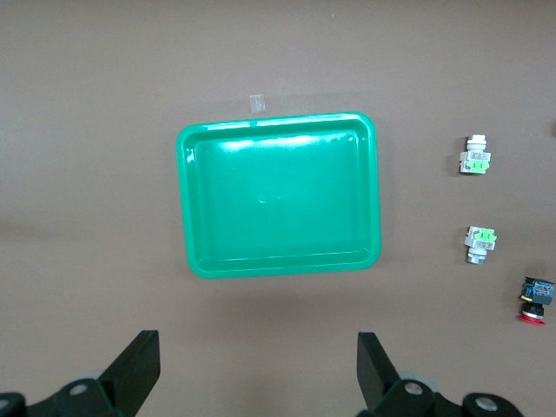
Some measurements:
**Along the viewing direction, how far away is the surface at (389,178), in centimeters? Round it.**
Looks like 59 centimeters.

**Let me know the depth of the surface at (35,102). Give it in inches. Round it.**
Approximately 23 inches.

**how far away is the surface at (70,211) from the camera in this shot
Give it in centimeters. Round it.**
It's about 61 centimeters away.

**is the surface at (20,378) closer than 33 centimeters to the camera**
No.

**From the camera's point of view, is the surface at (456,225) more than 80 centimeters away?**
No.

